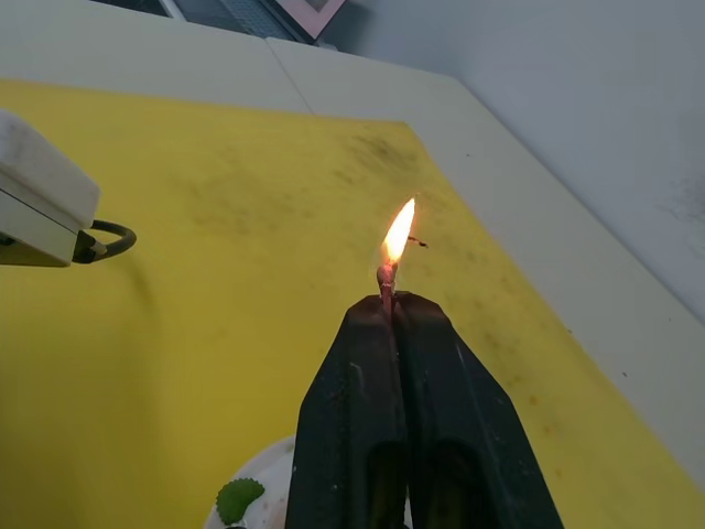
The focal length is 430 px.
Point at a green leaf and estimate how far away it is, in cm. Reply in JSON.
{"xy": [236, 496], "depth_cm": 17.2}
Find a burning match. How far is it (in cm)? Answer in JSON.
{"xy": [394, 241], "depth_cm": 11.1}
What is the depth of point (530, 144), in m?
0.70
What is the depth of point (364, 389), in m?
0.07
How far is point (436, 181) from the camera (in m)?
0.46
